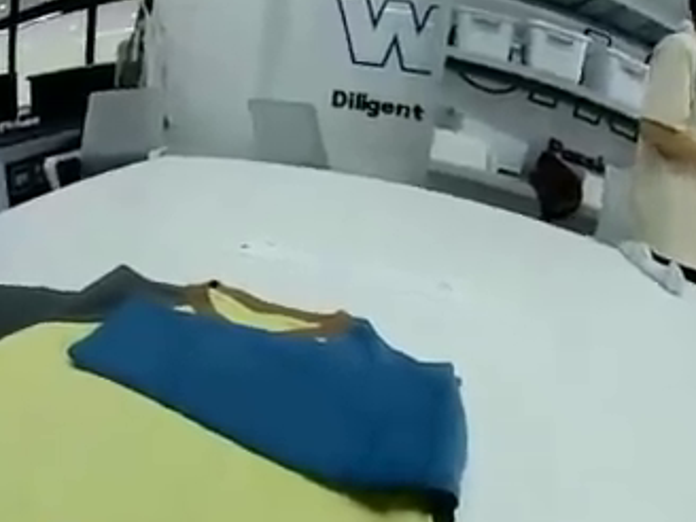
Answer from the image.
Input: How far away does the table at pixel (633, 433) sit from the point where this was shot?
(A) 0.14 m (B) 0.63 m (C) 0.30 m (D) 0.07 m
Output: (C)
Input: Nearer to camera: pixel (13, 37), or pixel (310, 245)?
(A) pixel (13, 37) (B) pixel (310, 245)
Output: (B)
Input: Give me the depth of pixel (363, 491).
(A) 0.14 m (B) 0.21 m
Output: (B)
Input: Now find how far pixel (525, 105) is from the table at pixel (633, 433).
(A) 1.31 m (B) 0.36 m (C) 2.48 m (D) 0.69 m
Output: (C)
Input: How far is pixel (588, 153) from me, looking through this camera?
(A) 0.35 m (B) 0.67 m (C) 1.27 m (D) 2.40 m
Output: (D)
Input: Guess how far pixel (650, 357) is from the lens.
(A) 0.45 m (B) 0.21 m
Output: (A)
Input: Where along the depth axis is pixel (230, 96), counting from the camera?
(A) 2.37 m (B) 1.17 m
Output: (A)
Input: How far is pixel (525, 105) from where the picture was taken?
(A) 0.32 m (B) 0.63 m (C) 2.39 m (D) 1.23 m
Output: (C)
